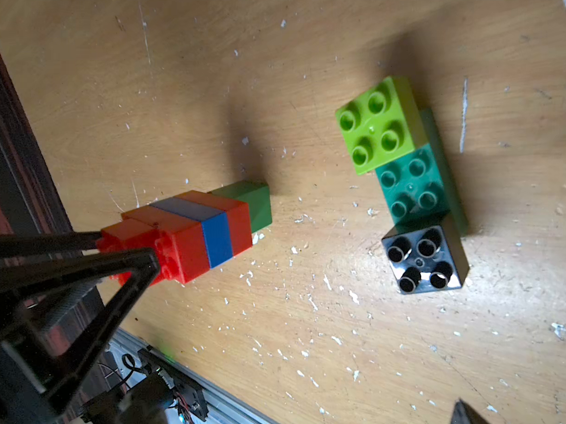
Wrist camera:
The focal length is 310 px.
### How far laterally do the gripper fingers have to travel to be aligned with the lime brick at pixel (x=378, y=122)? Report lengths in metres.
About 0.033 metres right.

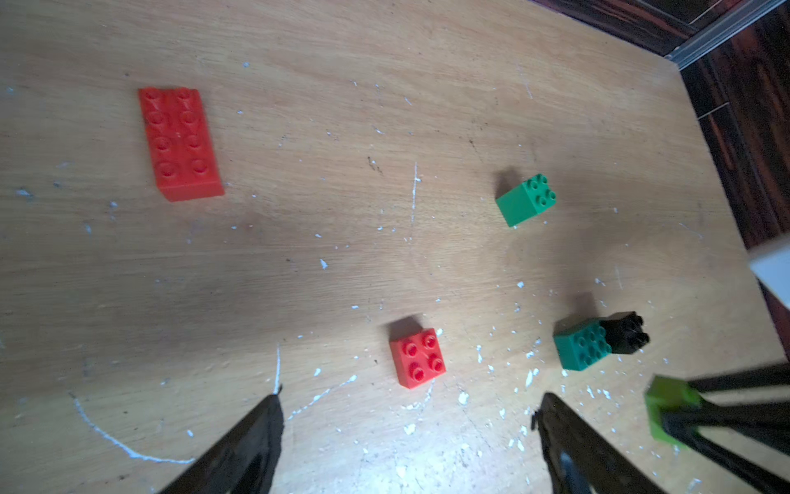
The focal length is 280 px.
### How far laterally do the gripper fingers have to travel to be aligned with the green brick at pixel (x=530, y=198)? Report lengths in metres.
About 0.119 metres right.

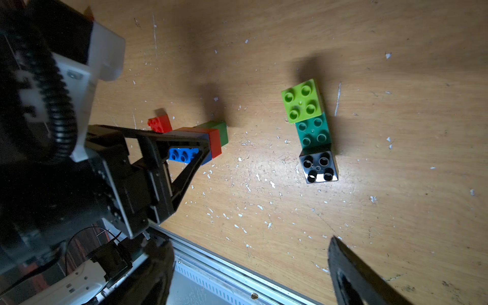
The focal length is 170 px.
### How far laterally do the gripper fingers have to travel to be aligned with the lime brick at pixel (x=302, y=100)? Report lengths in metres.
About 0.050 metres right.

